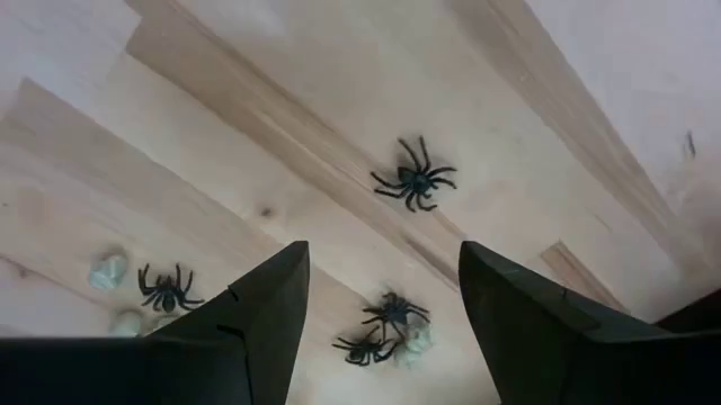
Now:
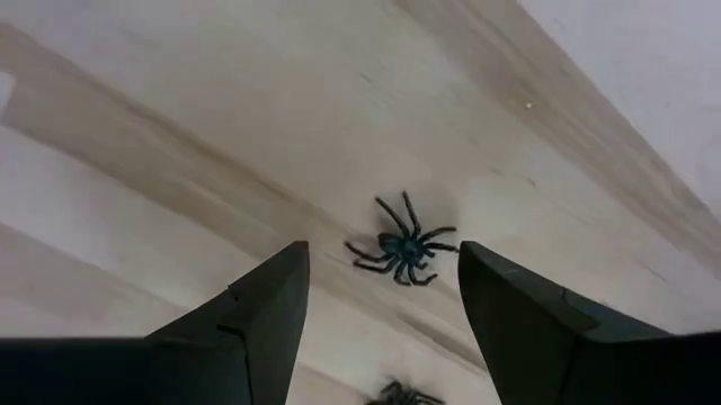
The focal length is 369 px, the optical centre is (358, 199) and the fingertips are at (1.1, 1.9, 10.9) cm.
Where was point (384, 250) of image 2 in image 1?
[401, 180]
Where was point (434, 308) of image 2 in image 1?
[430, 233]
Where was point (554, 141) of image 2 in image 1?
[536, 106]
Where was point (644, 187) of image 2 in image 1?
[601, 151]
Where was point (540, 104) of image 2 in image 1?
[528, 76]
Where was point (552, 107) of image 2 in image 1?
[537, 79]
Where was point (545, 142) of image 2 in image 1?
[529, 107]
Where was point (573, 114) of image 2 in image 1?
[552, 87]
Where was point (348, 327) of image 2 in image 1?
[362, 242]
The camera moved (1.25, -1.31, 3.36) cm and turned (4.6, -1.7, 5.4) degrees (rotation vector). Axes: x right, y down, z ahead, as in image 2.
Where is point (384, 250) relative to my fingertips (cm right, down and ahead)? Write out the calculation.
Same point in image 1: (401, 180)
Lens distortion: small
Without the rotation = (401, 180) rotated by (-4.6, 1.7, -5.4) degrees = (411, 205)
Parallax in y = 205 - 250 = -45 px
Pixels from centre = 205 - 199 = 6 px
Depth = (focal length × move down - pixels from centre × move ahead) / parallax = (369 × (-1.31) - 6 × 3.36) / (-45) = (-483.39 - 20.16) / (-45) = -503.55 / (-45) = 11.2 cm
Right of the camera = (x - centre x) × depth / focal length = (384 - 358) × 11.2 / 369 = 0.8 cm
Down from the camera = (y - centre y) × depth / focal length = (250 - 199) × 11.2 / 369 = 1.5 cm
Offset = (right, down, depth) - fingertips = (0.8, 1.5, 11.2) - (1.1, 1.9, 10.9) = (-0.3, -0.4, 0.3) cm
Is that point where the fingertips would close? yes
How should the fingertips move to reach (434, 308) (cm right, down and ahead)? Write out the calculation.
Same point in image 1: (430, 233)
Lens distortion: small
Without the rotation = (430, 233) rotated by (-4.6, 1.7, -5.4) degrees = (447, 256)
Parallax in y = 256 - 308 = -52 px
Pixels from centre = 256 - 199 = 57 px
Depth = (focal length × move down - pixels from centre × move ahead) / parallax = (369 × (-1.31) - 57 × 3.36) / (-52) = (-483.39 - 191.52) / (-52) = -674.91 / (-52) = 13.0 cm
Right of the camera = (x - centre x) × depth / focal length = (434 - 358) × 13.0 / 369 = 2.7 cm
Down from the camera = (y - centre y) × depth / focal length = (308 - 199) × 13.0 / 369 = 3.8 cm
Offset = (right, down, depth) - fingertips = (2.7, 3.8, 13.0) - (1.1, 1.9, 10.9) = (1.6, 1.9, 2.1) cm
Is that point where the fingertips would close? no
